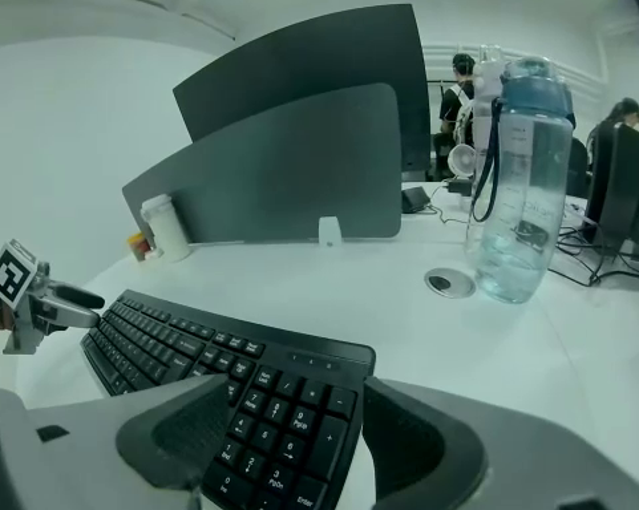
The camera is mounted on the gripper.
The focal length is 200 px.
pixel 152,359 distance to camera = 14.6 centimeters.
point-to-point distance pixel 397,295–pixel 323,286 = 10.0 centimeters.
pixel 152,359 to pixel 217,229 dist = 36.7 centimeters.
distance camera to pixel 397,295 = 24.3 centimeters.
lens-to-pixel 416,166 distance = 43.9 centimeters.
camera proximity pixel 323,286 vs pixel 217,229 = Pixel 323,286.
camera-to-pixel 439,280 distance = 25.6 centimeters.
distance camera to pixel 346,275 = 29.5 centimeters.
